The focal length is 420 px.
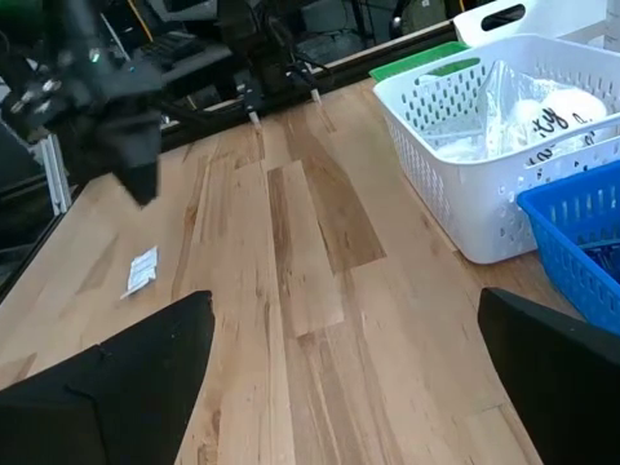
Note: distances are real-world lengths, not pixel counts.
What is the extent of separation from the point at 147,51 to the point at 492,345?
1307mm

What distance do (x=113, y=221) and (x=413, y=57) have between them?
44.8cm

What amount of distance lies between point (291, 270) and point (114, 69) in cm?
21.4

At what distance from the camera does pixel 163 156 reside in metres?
0.703

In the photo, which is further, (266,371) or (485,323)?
(266,371)

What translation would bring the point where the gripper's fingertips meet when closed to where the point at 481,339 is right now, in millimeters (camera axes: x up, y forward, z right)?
(-43, 129, 87)

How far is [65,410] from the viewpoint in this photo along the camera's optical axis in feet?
0.173

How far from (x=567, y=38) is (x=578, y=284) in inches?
9.86

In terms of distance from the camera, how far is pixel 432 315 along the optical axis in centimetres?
26.2

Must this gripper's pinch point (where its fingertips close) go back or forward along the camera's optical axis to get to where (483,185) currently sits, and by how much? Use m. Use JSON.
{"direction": "forward", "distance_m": 0.125}

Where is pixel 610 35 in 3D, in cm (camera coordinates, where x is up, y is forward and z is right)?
(15.0, 31.2, 22.9)

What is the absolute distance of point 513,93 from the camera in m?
0.269

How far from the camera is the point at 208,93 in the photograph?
1070 mm

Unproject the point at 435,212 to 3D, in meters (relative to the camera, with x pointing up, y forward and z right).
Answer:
(0.016, 0.326, 0.099)

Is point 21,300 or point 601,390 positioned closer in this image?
point 601,390

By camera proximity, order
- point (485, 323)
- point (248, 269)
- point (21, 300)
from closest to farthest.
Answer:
point (485, 323) → point (248, 269) → point (21, 300)

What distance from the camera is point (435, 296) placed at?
0.274m

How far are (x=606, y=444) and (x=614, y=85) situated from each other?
0.303 metres

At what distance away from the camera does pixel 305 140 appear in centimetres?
56.0

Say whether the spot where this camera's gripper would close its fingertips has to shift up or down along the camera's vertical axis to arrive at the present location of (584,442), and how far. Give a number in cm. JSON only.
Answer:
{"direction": "down", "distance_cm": 1.8}

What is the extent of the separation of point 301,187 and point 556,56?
0.852 feet

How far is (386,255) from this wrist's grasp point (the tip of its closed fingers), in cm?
21.9

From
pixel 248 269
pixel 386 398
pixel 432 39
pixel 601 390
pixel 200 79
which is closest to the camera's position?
pixel 601 390

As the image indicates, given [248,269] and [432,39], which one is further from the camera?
[432,39]

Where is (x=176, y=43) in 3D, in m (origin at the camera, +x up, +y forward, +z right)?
(0.529, 1.163, -0.374)

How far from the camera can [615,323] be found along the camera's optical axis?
188mm

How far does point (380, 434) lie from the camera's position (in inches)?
8.38
